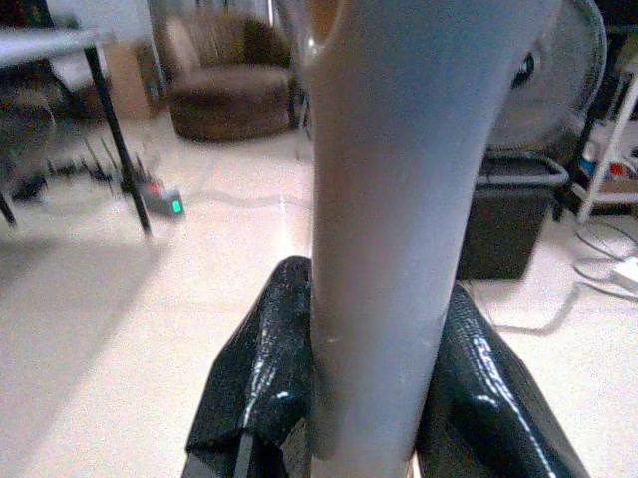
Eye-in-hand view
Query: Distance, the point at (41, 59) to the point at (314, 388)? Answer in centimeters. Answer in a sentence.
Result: I'd say 116.0 cm.
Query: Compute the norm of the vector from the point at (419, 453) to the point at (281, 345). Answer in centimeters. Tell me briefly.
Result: Close to 3.4 cm.
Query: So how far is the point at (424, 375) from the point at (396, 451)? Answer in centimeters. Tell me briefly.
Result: roughly 1.8 cm
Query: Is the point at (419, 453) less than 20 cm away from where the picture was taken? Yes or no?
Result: yes
